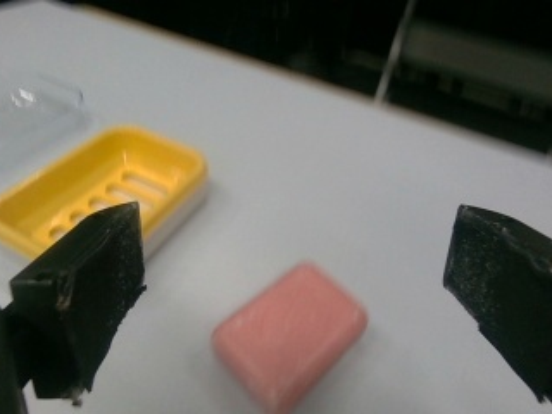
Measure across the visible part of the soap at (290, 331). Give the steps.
Physical size ≈ 7.5 cm
Endpoints: (241, 382), (337, 285)
Apparent size = √((337 - 241)² + (382 - 285)²) = 136 px
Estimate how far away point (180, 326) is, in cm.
21.8
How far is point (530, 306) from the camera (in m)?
0.070
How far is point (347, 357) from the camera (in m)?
0.214
